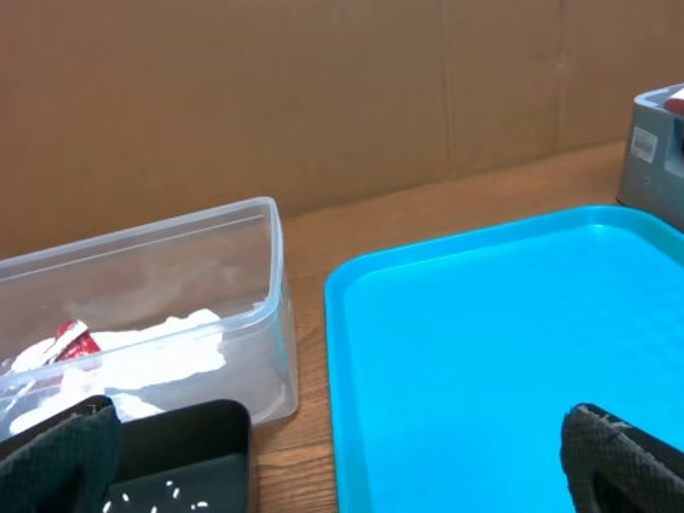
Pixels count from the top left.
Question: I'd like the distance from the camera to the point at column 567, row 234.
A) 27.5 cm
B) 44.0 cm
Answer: B

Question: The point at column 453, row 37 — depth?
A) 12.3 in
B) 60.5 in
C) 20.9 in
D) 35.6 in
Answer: C

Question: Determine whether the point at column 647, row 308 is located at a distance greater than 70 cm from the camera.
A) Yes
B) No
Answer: B

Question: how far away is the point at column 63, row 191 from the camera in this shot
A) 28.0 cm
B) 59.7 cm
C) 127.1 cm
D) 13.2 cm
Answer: B

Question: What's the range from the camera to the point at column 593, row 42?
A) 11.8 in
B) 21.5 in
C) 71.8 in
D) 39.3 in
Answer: B

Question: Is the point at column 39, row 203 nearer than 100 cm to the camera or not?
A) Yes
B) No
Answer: A

